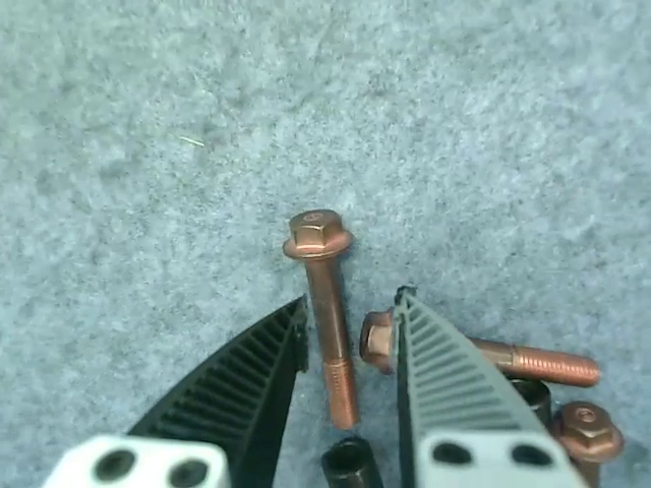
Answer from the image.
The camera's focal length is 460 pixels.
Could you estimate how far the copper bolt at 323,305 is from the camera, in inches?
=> ~5.4 in
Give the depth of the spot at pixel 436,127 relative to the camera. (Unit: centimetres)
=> ~13.1 cm
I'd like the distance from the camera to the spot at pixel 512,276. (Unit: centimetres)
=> ~14.1 cm
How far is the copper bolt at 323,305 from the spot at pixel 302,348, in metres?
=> ~0.018 m
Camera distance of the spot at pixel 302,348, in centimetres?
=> ~12.2 cm
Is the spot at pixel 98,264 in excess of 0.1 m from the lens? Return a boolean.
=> true
